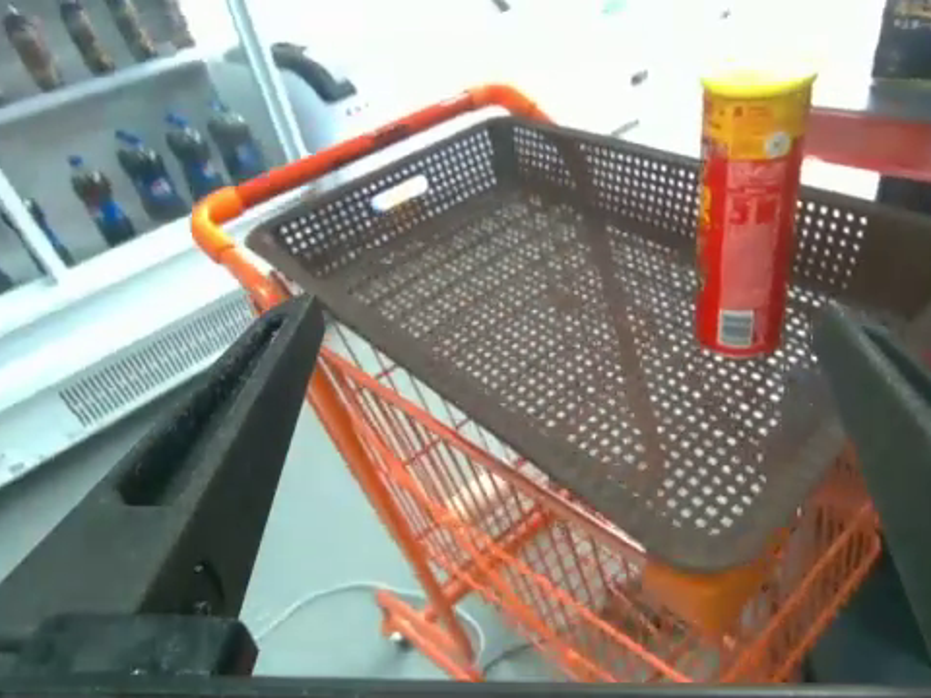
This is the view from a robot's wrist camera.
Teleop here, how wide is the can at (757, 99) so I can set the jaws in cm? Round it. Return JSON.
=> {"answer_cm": 6}
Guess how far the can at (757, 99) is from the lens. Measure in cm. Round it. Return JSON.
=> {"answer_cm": 36}
